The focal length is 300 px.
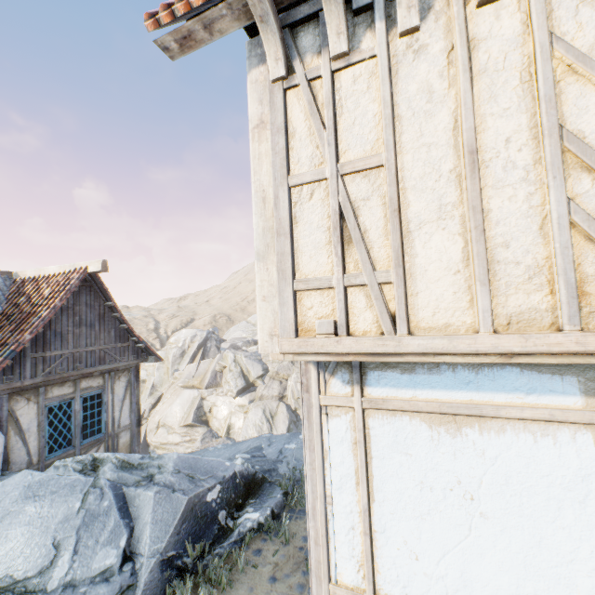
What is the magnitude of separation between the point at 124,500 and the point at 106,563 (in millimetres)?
921

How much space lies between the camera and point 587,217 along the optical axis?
5.88ft

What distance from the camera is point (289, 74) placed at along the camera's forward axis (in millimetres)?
2652

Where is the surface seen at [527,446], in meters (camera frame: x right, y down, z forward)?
(1.83, 1.18, 2.36)

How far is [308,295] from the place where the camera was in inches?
98.4

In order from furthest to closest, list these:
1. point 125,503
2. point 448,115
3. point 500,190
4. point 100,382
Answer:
point 100,382
point 125,503
point 448,115
point 500,190

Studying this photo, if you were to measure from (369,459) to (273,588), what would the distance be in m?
3.82

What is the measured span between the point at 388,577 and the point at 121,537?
4.46 m

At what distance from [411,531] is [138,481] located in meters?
5.37

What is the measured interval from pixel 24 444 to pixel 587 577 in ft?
32.0

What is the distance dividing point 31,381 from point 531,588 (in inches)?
364

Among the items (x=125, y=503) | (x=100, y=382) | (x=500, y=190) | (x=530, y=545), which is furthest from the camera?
(x=100, y=382)

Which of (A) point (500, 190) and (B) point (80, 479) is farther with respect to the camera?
(B) point (80, 479)

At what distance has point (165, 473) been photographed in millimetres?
5781

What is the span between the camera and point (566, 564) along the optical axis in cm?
224

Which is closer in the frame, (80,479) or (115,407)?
(80,479)

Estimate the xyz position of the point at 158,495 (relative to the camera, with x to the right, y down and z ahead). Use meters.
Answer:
(-2.51, 3.56, 5.36)

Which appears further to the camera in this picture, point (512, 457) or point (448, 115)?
point (512, 457)

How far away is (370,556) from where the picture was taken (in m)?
2.75

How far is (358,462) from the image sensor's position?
2.86 meters

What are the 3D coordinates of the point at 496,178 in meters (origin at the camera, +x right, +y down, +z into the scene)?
(1.35, -0.81, 2.01)

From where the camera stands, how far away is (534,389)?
236cm

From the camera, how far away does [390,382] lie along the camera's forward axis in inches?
109
